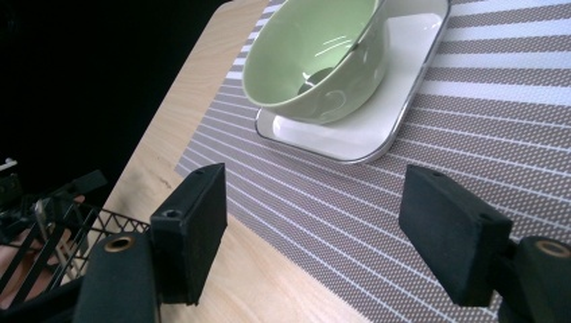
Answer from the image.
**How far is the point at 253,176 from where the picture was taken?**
Approx. 29.2 centimeters

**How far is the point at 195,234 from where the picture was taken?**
Approx. 7.3 centimeters

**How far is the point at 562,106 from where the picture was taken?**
Approx. 15.3 centimeters

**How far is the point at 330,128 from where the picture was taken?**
Approx. 24.7 centimeters

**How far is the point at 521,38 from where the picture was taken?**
Approx. 18.0 centimeters

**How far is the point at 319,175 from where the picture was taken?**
Approx. 23.9 centimeters

